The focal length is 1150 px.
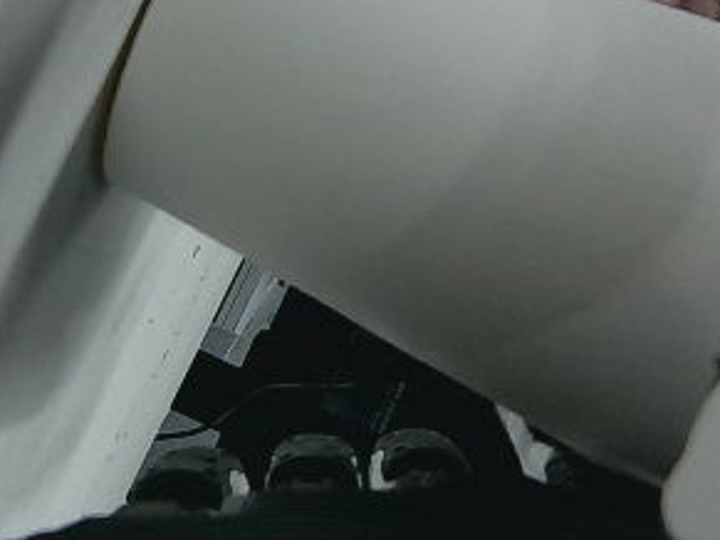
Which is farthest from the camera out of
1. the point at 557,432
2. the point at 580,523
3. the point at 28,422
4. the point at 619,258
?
the point at 28,422

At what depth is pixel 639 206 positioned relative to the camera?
148 mm

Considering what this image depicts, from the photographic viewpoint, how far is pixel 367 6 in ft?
0.504

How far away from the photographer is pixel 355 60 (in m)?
0.152

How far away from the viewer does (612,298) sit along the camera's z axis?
151mm

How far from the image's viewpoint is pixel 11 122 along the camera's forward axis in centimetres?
13.0

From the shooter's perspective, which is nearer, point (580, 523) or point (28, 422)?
point (580, 523)

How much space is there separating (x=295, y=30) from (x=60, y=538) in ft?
0.242

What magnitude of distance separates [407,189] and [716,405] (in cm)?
6.5

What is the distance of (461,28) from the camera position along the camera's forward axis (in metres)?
0.153

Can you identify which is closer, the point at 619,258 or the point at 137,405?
the point at 619,258

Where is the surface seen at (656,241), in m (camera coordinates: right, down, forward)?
(0.038, -0.004, 0.148)

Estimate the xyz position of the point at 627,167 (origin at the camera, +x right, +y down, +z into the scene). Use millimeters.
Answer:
(34, -13, 148)

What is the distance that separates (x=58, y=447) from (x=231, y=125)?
0.142 m

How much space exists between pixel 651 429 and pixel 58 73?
0.090m

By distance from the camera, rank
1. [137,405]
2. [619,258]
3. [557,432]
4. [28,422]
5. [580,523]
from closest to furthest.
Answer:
[580,523] → [619,258] → [557,432] → [28,422] → [137,405]

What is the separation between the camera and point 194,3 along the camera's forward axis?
0.155 metres

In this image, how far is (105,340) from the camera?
264 mm

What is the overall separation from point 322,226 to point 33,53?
0.163ft

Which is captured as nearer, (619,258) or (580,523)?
(580,523)

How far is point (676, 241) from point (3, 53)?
0.280 feet

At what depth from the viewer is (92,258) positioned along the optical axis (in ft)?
0.689

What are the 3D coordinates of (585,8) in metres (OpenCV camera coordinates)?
(0.032, -0.037, 0.160)
